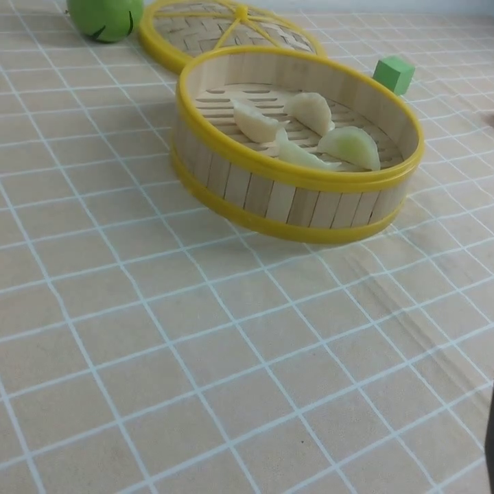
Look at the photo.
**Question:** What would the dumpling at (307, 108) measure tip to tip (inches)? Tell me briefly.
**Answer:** Estimated 2 in.

